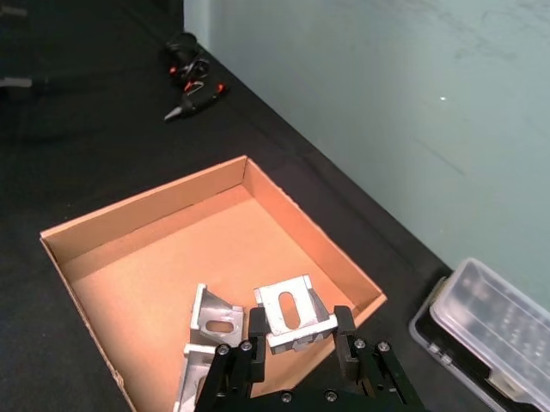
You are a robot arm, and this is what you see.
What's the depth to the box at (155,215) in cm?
32.5 cm
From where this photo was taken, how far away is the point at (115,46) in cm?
52.1 cm
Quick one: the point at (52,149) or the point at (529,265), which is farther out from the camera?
the point at (529,265)
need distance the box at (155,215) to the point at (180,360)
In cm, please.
13.7 cm
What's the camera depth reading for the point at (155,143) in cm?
40.4 cm
